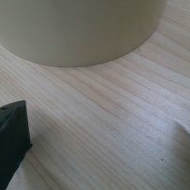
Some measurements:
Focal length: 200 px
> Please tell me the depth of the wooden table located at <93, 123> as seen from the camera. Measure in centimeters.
About 10.4 cm
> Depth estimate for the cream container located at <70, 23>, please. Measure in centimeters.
About 9.2 cm
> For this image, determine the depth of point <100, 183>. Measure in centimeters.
About 9.0 cm
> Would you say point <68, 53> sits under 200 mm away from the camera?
Yes
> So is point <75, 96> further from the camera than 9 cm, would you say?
Yes
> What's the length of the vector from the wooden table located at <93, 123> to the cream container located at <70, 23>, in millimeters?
About 51 mm
